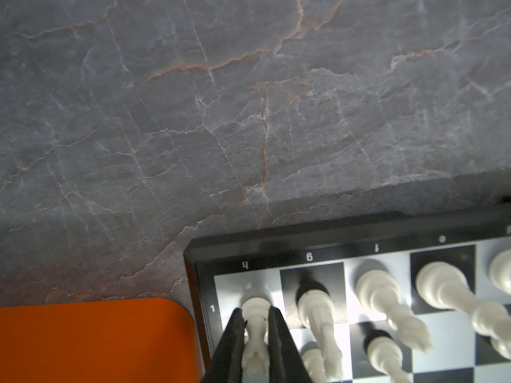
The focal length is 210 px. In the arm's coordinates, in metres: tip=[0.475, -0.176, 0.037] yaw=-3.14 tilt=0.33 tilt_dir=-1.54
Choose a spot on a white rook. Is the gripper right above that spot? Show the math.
White rook: pixel (255, 303)
Spot straight below the gripper: (255, 318)
Gap right in the picture ~ -0.001 m
Gap up in the picture ~ -0.001 m
Picture right, in the arm's axes = (cos(yaw), sin(yaw)) = (cos(-3.14), sin(-3.14)) = (-1.000, -0.002)
Picture up, in the arm's axes = (-sin(yaw), cos(yaw)) = (0.002, -1.000)
Move = gap right * picture right + gap up * picture up = -0.001 * (-1.000, -0.002) + (-0.001) * (0.002, -1.000) = (0.001, 0.001) m
New position = tip + move = (0.475, -0.176) + (0.001, 0.001) = (0.476, -0.175) m
Distance to move = sqrt(0.001**2 + 0.001**2) = 0.001 m
Lined up (within 0.02 m)? 0.001 < 0.02, so yes
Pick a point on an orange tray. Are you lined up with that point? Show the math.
Orange tray: pixel (68, 338)
Spot straight below the gripper: (255, 318)
Gap right in the picture ~ -0.088 m
Gap up in the picture ~ -0.012 m
Picture right, in the arm's axes = (cos(yaw), sin(yaw)) = (cos(-3.14), sin(-3.14)) = (-1.000, -0.002)
Picture up, in the arm's axes = (-sin(yaw), cos(yaw)) = (0.002, -1.000)
Move = gap right * picture right + gap up * picture up = -0.088 * (-1.000, -0.002) + (-0.012) * (0.002, -1.000) = (0.088, 0.012) m
New position = tip + move = (0.475, -0.176) + (0.088, 0.012) = (0.563, -0.164) m
Distance to move = sqrt(0.088**2 + 0.012**2) = 0.089 m
Lined up (within 0.02 m)? 0.089 >= 0.02, so no
